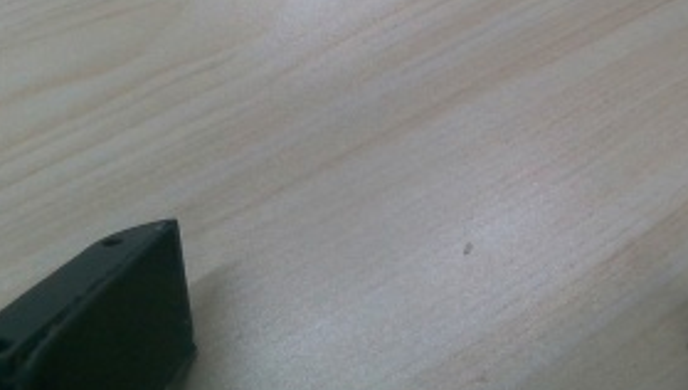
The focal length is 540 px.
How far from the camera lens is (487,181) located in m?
0.119

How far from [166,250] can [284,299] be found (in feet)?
0.113

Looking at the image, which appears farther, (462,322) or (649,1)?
(649,1)

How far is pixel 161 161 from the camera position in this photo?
5.05 inches

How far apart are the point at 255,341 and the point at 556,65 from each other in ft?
0.316

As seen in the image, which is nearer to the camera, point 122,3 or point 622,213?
point 622,213

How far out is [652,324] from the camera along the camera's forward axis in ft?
0.340

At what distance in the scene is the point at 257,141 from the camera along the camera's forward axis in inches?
5.06

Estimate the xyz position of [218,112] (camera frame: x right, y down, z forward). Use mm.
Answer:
(-30, -20, 133)

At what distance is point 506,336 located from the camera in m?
0.105

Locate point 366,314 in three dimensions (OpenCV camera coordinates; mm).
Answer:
(5, 25, 110)

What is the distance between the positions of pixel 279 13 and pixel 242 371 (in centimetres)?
9.0

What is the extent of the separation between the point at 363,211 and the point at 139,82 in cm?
6.6

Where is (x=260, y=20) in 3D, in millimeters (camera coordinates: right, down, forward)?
(-22, -45, 143)

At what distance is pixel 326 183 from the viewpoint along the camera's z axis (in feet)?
0.403

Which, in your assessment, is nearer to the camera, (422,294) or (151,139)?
(422,294)

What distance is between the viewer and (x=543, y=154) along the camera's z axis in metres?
0.121

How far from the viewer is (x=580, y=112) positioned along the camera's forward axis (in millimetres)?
124

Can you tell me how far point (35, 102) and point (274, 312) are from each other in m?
0.081

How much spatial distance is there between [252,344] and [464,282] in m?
0.045

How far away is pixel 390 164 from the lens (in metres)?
0.123
